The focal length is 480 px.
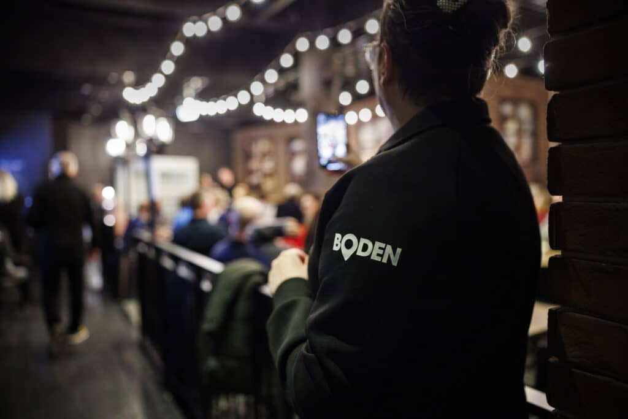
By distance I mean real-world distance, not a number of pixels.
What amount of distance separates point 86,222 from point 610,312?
474cm

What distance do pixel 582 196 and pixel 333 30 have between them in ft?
15.2

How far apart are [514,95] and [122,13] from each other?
17.4ft

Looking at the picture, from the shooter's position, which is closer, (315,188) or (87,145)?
(315,188)

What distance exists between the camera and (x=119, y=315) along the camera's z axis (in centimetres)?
568

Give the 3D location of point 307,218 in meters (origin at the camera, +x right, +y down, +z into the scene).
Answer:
(-0.07, 0.09, 5.07)

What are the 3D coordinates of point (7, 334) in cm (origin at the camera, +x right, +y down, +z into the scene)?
(-313, 128, 487)

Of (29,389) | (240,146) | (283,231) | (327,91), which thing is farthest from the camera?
(240,146)

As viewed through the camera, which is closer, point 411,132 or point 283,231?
point 411,132

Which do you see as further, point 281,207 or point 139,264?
point 281,207

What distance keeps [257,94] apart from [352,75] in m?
1.64

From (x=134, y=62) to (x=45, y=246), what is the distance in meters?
3.83

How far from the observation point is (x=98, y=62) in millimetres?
7227

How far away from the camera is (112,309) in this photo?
594cm

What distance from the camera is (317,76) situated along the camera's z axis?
6301 millimetres

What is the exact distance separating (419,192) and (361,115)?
4.40 m

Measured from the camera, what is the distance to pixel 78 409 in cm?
323

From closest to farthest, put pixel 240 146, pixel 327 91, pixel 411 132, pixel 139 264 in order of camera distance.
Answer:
pixel 411 132
pixel 139 264
pixel 327 91
pixel 240 146

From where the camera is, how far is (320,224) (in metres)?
0.90

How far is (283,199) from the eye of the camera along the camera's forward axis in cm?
859

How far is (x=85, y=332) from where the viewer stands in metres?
4.79

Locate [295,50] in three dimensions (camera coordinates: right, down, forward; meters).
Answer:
(-0.24, -2.12, 6.38)

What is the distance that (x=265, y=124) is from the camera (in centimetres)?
1127
